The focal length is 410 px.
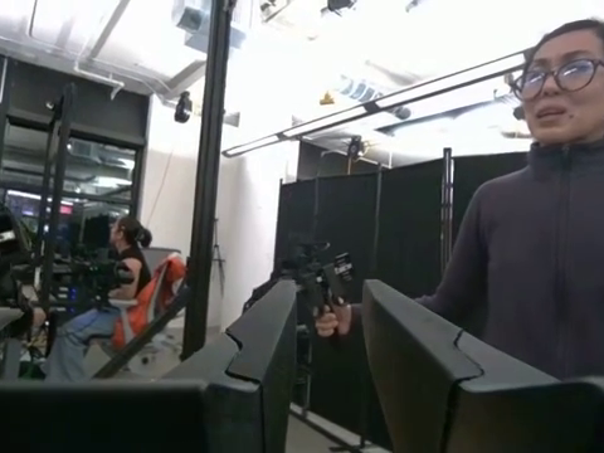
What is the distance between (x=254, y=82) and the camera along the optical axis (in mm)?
3486

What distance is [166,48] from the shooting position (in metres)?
3.412

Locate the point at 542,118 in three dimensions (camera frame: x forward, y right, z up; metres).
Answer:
(0.678, 0.398, 0.178)

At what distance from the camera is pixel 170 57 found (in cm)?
350.9

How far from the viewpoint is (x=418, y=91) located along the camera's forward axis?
8.674ft

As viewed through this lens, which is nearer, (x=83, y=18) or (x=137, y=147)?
(x=83, y=18)

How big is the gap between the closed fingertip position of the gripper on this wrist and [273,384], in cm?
4.5

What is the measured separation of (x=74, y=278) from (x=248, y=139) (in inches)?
82.84

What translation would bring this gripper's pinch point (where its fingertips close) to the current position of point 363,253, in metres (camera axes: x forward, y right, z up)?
(2.170, 0.330, -0.131)

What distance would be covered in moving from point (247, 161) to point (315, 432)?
7.683ft

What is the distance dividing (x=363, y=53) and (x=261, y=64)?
2.743 ft

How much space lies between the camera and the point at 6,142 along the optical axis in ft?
10.561

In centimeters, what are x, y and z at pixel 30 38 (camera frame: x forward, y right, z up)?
(328.6, -222.2, 154.1)

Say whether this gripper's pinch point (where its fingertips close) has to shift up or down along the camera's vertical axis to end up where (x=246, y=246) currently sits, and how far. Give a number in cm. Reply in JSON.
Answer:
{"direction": "down", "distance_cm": 15.3}

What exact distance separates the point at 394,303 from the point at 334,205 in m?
2.424

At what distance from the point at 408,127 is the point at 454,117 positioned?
0.435 metres

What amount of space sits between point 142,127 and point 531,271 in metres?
3.563

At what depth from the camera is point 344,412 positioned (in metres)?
2.300

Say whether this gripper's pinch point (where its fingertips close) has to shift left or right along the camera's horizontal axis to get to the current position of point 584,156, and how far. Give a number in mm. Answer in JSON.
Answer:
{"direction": "right", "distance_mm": 439}

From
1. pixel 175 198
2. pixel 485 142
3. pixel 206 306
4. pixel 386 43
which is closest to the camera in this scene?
pixel 206 306

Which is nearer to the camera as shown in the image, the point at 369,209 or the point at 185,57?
the point at 369,209

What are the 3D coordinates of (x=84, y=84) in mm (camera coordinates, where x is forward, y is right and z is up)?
(3463, -1866, 1217)

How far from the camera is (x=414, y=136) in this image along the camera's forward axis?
3.699 m

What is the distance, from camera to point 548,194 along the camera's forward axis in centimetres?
67.0

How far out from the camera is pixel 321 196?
2590mm

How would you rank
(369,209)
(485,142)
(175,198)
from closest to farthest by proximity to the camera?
1. (369,209)
2. (485,142)
3. (175,198)

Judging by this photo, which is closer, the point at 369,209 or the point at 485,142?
the point at 369,209
